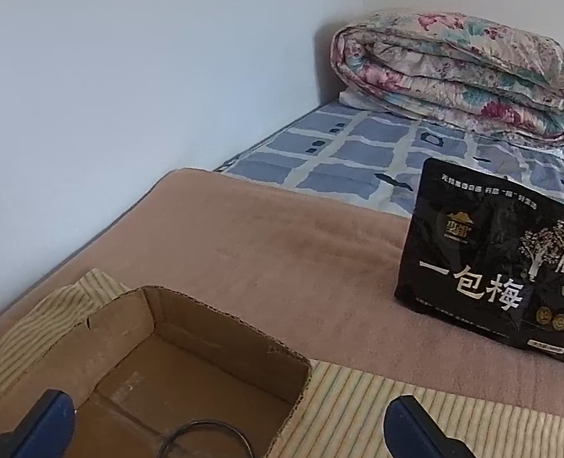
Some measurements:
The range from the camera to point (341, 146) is 815 millimeters.
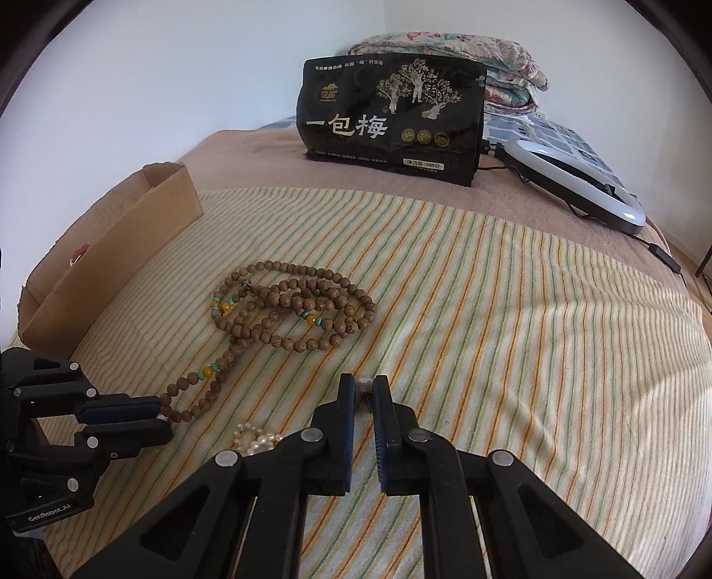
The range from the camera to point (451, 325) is 149 millimeters.
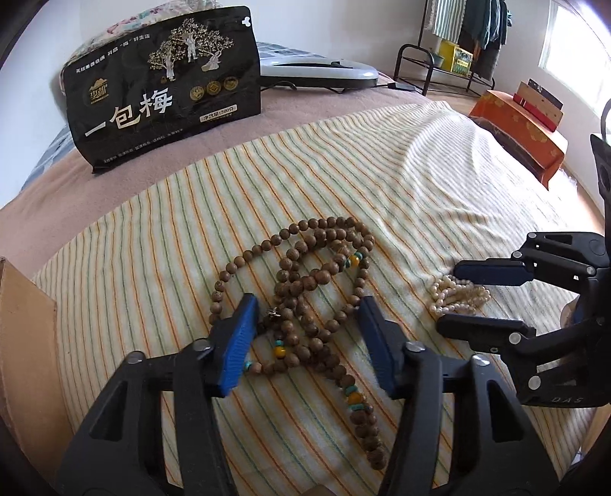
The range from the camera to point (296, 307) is 117 millimeters.
